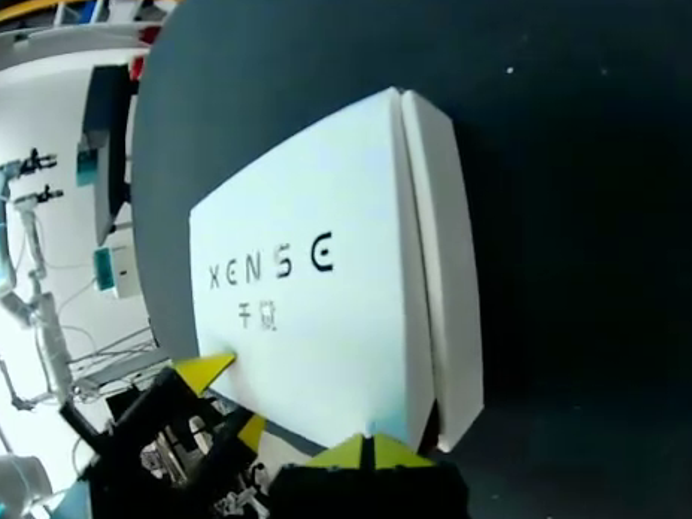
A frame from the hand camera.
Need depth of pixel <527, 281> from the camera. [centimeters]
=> Estimated at 11.6 centimeters.
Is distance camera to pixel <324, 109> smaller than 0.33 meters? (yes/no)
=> Yes.
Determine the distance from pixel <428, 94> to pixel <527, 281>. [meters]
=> My estimate is 0.099 meters.
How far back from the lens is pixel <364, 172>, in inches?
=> It's about 4.3 inches away.
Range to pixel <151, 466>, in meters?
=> Roughly 2.186 meters.
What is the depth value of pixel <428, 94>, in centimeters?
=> Somewhere near 13.5 centimeters.
